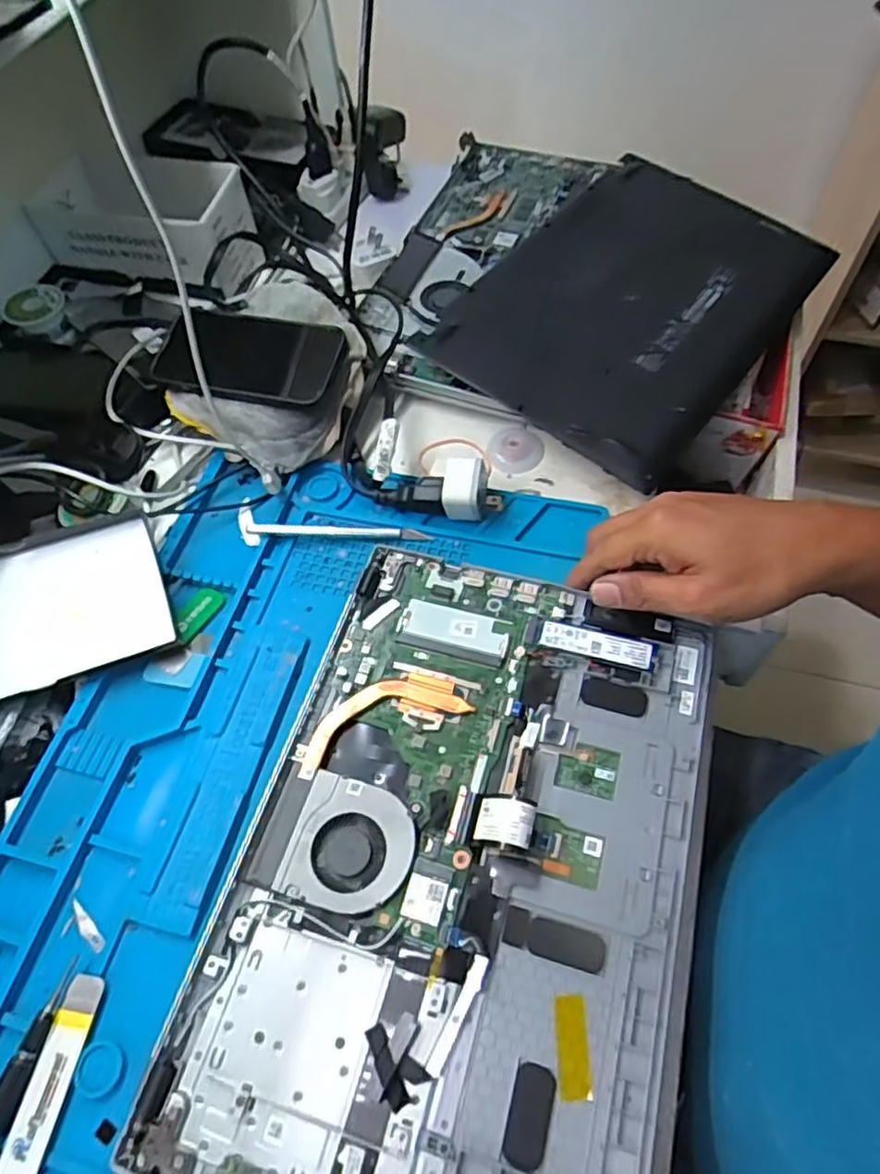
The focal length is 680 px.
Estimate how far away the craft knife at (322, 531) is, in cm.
50.4
